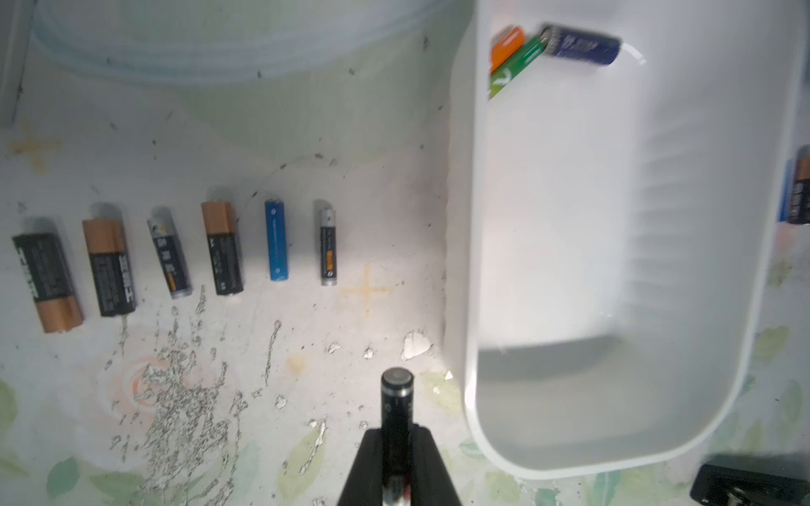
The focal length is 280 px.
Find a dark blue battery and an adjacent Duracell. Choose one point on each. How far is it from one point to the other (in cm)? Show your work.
Dark blue battery: at (569, 43), depth ~ 16.5 cm
Adjacent Duracell: at (105, 239), depth ~ 14.7 cm
Gap across the image ~ 27.4 cm
Depth gap = 16.5 - 14.7 = 1.8 cm
Total distance = sqrt(gap across the image**2 + depth gap**2) = sqrt(27.4**2 + 1.8**2) = 27.5 cm
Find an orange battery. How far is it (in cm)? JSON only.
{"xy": [507, 44], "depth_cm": 16.2}
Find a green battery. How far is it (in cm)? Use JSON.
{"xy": [533, 48], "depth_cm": 16.4}
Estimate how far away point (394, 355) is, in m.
0.19
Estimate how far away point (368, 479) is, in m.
0.07
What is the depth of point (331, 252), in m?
0.17
